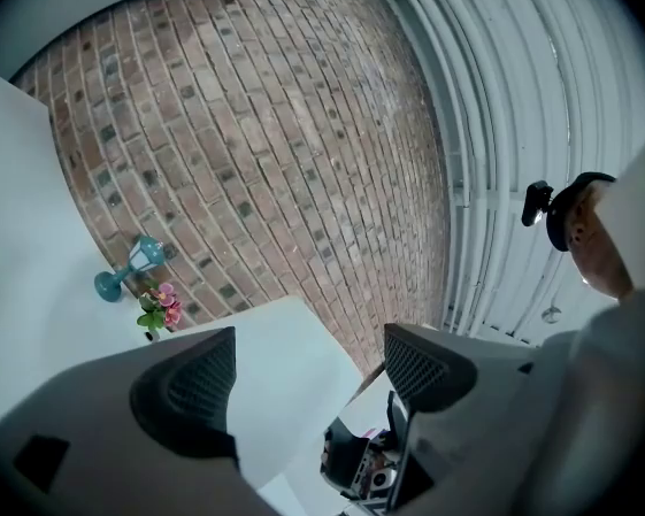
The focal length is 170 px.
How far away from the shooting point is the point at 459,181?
110.9cm

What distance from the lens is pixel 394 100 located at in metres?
0.613

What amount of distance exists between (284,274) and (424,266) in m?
1.059

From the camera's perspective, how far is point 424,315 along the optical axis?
4.947 feet

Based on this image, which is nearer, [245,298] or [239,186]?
[239,186]

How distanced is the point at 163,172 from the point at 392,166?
2.790ft

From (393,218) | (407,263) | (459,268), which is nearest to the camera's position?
(393,218)

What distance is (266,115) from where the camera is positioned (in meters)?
0.377

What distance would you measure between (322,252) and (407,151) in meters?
0.687

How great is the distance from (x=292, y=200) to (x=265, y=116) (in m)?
0.260

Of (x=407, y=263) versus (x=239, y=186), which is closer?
(x=239, y=186)

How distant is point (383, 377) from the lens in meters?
1.155

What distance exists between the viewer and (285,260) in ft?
1.801

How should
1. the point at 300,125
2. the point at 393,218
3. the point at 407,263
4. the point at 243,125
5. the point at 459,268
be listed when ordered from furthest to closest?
the point at 459,268, the point at 407,263, the point at 393,218, the point at 300,125, the point at 243,125

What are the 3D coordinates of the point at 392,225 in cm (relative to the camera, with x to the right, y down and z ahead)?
(34.5, -15.4, 81.6)

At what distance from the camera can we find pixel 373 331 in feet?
3.301

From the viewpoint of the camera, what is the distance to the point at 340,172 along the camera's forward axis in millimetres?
568

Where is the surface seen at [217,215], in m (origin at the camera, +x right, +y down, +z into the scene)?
(-0.273, -0.109, 0.397)

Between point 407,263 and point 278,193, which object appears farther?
point 407,263

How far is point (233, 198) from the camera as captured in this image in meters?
0.407

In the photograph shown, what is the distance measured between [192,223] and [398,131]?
920 mm

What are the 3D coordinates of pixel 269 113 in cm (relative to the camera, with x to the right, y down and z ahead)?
(-14.4, -40.8, 37.9)

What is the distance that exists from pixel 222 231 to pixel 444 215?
146.2cm
